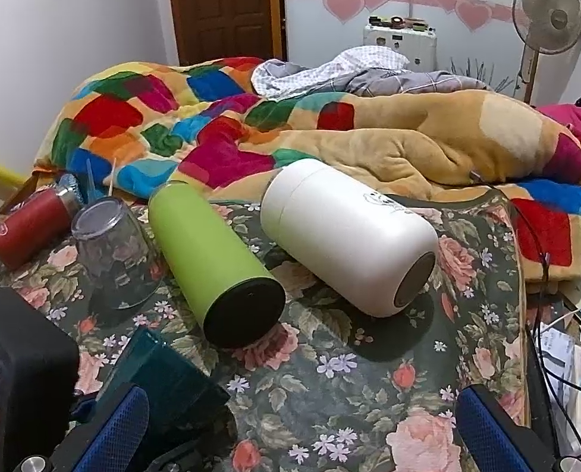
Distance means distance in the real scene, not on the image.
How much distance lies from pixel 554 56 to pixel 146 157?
2.013 metres

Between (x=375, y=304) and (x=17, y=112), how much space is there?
173.9cm

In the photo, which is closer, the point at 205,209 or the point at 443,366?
the point at 443,366

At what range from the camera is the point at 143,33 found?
2218 mm

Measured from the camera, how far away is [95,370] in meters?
0.257

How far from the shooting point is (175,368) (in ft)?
0.602

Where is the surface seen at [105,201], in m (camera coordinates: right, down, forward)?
(-0.161, -0.034, 0.294)

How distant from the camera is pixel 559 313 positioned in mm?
454

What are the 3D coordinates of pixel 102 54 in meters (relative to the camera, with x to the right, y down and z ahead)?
(-1.119, -1.133, 1.821)

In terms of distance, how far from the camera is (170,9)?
2.351 m

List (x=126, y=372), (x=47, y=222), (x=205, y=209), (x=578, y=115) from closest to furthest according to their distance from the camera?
1. (x=126, y=372)
2. (x=205, y=209)
3. (x=47, y=222)
4. (x=578, y=115)

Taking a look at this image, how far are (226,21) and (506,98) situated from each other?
2433 mm

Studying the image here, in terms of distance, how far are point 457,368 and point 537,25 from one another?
1.689m

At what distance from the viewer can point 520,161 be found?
55.6 centimetres

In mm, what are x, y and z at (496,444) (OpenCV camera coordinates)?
(55, 53, 74)

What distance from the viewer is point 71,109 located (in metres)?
0.781

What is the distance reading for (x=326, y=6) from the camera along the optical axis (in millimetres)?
1768

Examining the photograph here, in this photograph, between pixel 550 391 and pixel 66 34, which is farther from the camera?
pixel 66 34

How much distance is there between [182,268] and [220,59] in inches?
41.52

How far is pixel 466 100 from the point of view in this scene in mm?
586

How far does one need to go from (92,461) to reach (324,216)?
220 millimetres

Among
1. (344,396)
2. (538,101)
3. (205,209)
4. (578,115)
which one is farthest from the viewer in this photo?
(538,101)

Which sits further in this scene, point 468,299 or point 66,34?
point 66,34
